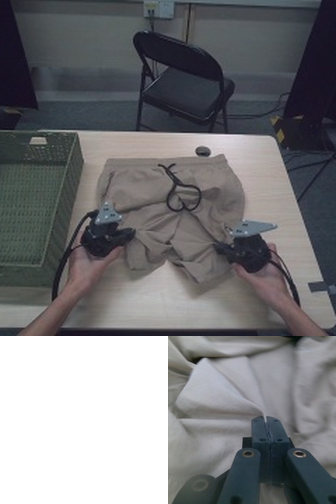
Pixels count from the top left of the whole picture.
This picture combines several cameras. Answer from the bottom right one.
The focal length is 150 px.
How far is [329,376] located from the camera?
0.159 metres

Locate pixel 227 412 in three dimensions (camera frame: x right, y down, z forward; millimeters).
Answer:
(-22, -7, 136)

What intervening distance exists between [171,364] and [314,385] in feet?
0.514

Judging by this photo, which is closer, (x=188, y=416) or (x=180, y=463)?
(x=180, y=463)

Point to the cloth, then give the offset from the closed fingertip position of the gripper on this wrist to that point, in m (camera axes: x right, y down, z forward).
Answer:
[257, 408], offset (-0.004, -0.016, 0.016)

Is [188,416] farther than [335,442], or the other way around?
[188,416]

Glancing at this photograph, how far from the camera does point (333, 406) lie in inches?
5.25

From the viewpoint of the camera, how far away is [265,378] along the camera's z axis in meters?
0.165

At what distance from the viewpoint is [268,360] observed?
17.5cm

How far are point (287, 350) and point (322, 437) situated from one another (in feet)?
0.369

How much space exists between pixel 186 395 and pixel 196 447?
52mm

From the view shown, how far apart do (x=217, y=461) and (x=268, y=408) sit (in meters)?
0.066

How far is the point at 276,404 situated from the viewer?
0.147 metres

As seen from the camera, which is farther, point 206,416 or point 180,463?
point 206,416

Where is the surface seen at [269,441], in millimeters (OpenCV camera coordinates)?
(10, 11, 82)

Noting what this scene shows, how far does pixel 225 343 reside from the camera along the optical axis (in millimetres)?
182

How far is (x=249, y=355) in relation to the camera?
0.179 metres

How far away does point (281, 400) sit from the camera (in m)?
0.151
